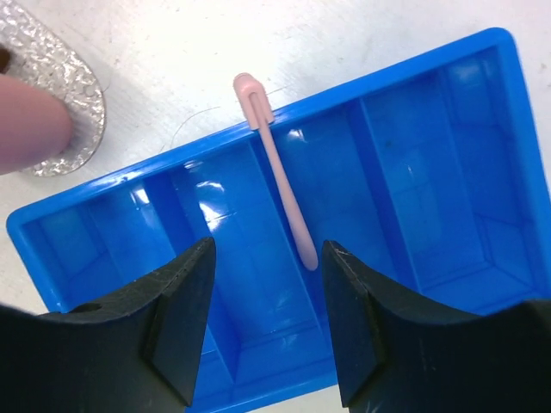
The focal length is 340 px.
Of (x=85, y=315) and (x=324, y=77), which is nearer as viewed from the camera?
(x=85, y=315)

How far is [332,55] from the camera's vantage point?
28.4 cm

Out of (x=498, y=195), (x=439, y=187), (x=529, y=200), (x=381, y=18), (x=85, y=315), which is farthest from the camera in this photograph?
(x=439, y=187)

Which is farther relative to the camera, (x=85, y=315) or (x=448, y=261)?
(x=448, y=261)

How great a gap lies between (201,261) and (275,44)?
22.5 cm

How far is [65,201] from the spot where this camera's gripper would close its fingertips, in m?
0.156

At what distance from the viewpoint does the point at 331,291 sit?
0.410 ft

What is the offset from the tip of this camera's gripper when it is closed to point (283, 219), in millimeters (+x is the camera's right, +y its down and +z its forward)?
(11, -6, 142)

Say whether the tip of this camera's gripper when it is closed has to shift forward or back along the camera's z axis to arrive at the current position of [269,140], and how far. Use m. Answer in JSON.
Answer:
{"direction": "forward", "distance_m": 0.063}

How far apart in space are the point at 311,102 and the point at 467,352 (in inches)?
7.29

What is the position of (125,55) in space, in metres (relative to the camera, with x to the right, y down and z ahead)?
(-0.126, -0.127, 0.284)

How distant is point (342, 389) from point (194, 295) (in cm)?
5.6

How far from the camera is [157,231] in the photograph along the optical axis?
311 millimetres

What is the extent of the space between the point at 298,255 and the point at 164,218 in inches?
4.68

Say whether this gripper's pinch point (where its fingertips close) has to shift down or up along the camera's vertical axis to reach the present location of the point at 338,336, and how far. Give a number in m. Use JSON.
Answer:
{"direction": "down", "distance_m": 0.025}

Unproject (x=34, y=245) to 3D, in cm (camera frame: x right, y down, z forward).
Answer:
(-16.9, 2.8, 23.6)

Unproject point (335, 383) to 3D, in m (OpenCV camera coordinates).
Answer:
(0.046, 0.132, 0.249)

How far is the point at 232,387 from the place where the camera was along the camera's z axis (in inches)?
10.69

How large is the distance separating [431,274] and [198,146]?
0.797ft

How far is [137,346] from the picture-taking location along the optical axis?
0.064 metres

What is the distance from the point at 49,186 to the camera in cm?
30.7

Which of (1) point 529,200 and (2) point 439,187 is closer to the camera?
(1) point 529,200

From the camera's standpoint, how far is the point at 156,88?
0.290 m

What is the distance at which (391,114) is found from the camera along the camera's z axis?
289 mm

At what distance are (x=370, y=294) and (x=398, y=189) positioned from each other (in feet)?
0.776

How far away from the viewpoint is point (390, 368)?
2.57 inches

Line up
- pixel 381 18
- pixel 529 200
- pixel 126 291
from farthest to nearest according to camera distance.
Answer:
1. pixel 381 18
2. pixel 529 200
3. pixel 126 291
